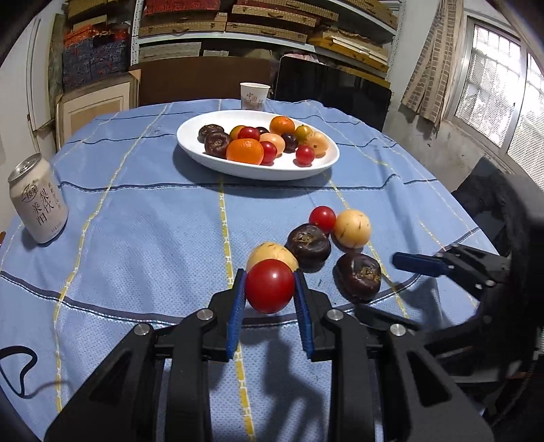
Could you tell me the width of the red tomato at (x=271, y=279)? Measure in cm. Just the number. 2.8
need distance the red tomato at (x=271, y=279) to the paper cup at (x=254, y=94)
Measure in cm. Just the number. 45.5
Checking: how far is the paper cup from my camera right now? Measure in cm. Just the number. 41.6
